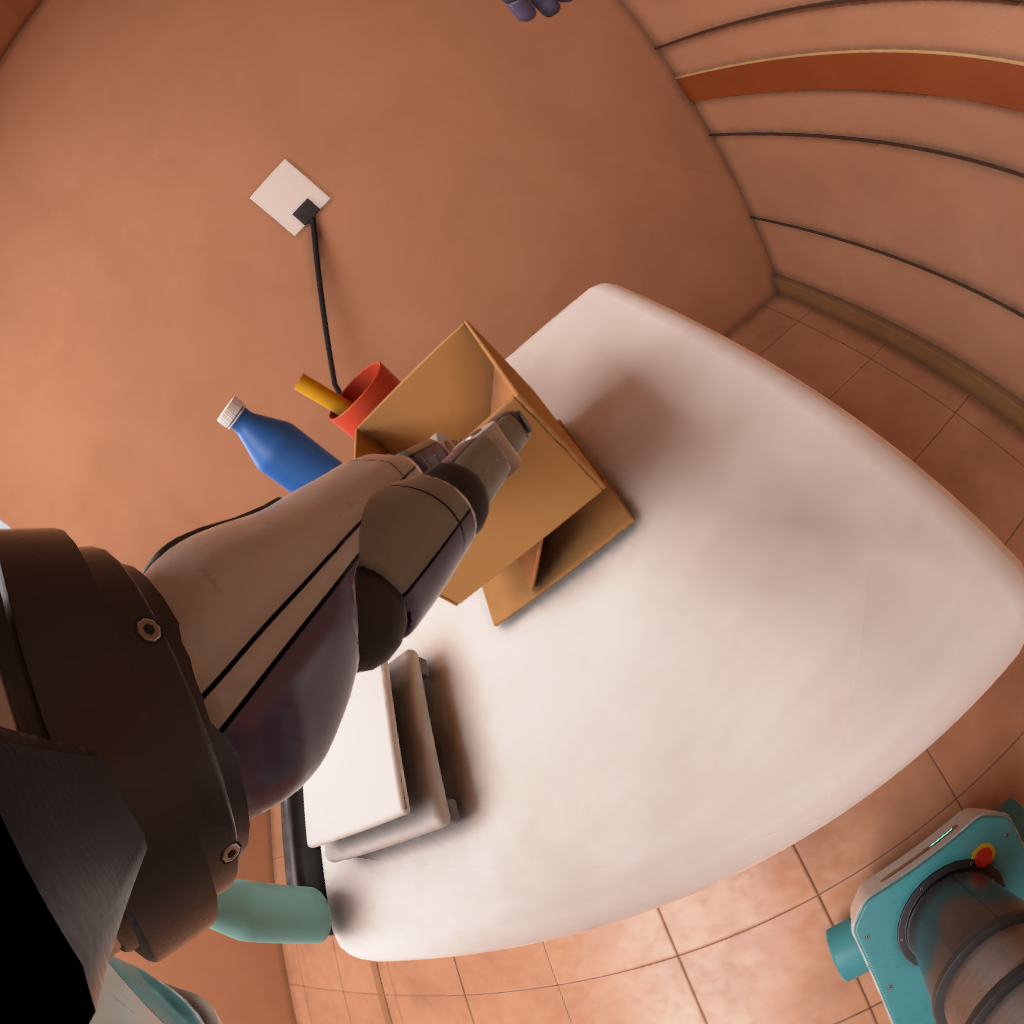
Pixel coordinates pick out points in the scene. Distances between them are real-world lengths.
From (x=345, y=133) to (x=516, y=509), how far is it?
3.944 feet

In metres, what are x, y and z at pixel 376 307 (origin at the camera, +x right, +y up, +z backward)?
(-0.384, 0.580, -1.164)

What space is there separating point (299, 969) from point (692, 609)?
2357 mm

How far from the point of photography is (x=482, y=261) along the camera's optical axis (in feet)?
3.810

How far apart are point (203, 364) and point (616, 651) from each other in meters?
1.386

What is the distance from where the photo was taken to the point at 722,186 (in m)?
1.134

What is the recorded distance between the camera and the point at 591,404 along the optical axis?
407 mm

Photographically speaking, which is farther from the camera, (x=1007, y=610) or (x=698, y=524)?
(x=698, y=524)

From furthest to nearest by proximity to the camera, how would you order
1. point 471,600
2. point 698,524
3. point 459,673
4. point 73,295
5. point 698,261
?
point 698,261
point 73,295
point 471,600
point 459,673
point 698,524

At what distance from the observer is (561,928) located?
0.632ft

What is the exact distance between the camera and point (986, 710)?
495 mm

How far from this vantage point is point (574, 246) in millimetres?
1192

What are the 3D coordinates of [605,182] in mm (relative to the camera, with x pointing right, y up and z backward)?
(275, 970, -1078)

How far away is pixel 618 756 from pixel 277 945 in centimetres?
239.0

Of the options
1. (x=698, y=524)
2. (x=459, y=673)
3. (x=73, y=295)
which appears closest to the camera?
(x=698, y=524)

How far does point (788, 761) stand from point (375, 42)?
1.492 metres

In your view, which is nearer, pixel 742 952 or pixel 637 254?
pixel 742 952

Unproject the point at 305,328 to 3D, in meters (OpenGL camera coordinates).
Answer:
(-0.590, 0.524, -1.137)

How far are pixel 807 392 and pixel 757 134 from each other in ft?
4.045

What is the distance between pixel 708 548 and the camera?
10.33 inches

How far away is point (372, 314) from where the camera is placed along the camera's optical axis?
1.174m

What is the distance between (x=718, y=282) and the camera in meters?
1.364

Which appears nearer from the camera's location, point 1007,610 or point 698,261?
point 1007,610
